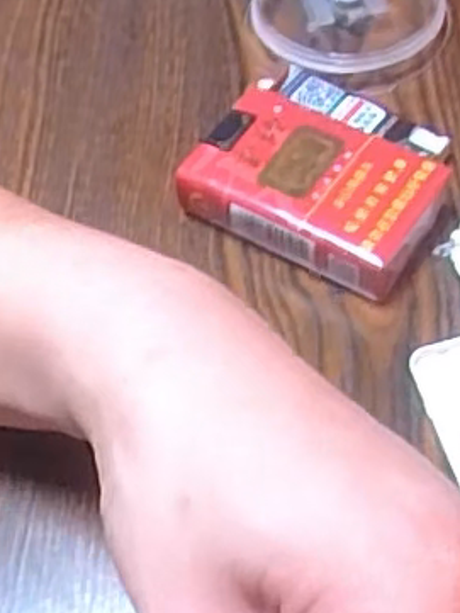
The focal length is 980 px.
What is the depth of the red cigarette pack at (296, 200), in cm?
35.8
